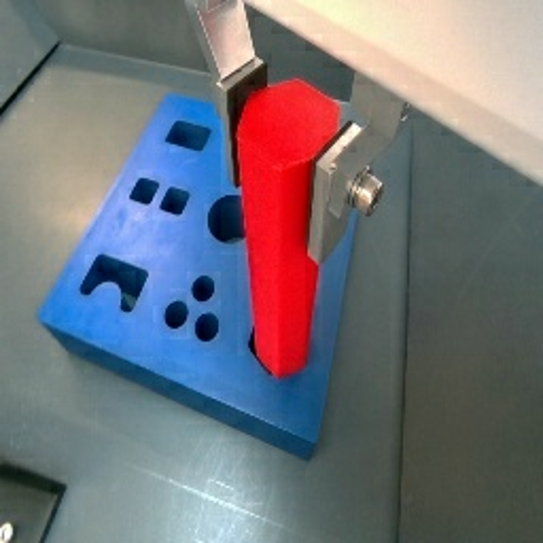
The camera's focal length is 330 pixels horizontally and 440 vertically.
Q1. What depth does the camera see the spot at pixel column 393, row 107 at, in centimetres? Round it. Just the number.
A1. 9

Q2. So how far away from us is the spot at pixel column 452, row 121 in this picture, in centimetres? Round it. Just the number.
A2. 7

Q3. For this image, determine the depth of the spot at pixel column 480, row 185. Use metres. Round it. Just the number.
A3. 0.29

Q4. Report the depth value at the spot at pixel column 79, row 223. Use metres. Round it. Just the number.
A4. 0.36

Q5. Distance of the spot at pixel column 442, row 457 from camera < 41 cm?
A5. yes

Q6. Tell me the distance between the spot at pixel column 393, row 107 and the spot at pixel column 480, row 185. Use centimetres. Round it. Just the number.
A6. 25

